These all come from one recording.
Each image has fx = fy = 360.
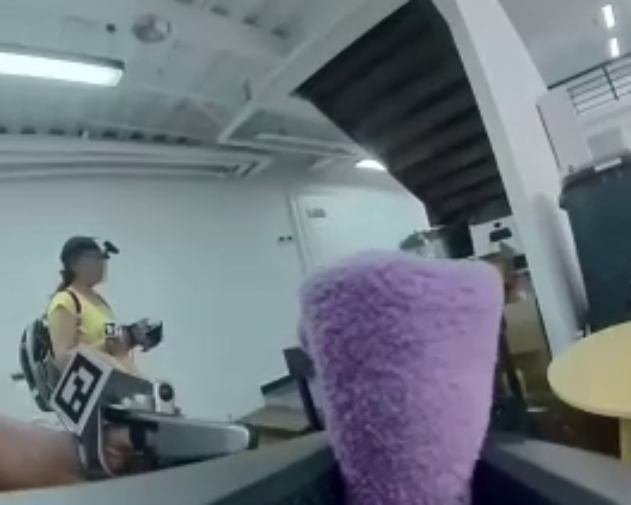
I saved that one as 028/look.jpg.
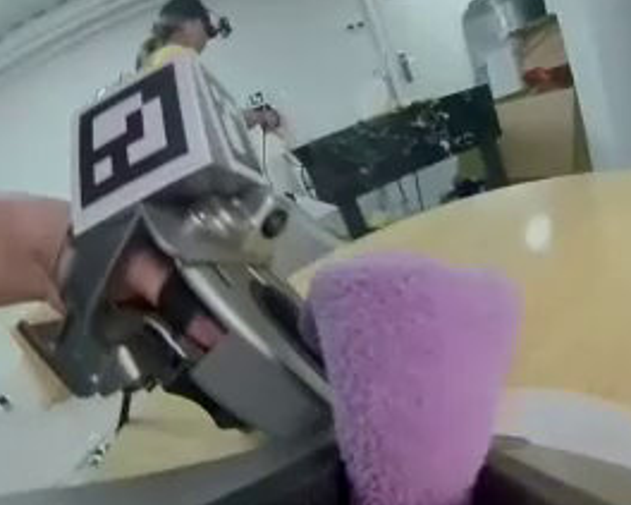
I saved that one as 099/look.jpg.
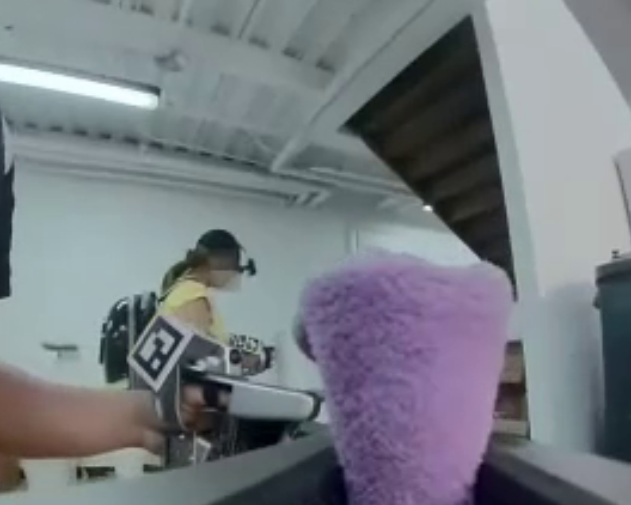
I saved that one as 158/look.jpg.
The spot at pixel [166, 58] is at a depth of 1.79 metres.
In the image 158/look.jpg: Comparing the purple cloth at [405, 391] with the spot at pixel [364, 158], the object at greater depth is the spot at pixel [364, 158].
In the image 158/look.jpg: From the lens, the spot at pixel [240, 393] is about 0.32 metres away.
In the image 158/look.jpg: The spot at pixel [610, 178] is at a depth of 1.64 metres.
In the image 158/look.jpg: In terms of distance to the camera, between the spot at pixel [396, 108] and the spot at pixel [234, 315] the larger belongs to the spot at pixel [234, 315].
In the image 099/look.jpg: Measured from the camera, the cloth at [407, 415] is 0.07 metres away.
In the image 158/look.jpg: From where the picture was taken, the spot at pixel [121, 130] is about 3.09 metres away.
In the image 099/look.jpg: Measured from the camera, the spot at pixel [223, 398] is 0.14 metres away.
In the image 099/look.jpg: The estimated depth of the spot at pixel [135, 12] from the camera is 2.84 metres.
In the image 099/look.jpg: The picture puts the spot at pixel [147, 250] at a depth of 0.15 metres.
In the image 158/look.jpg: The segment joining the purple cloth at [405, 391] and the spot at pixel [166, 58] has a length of 2.17 metres.
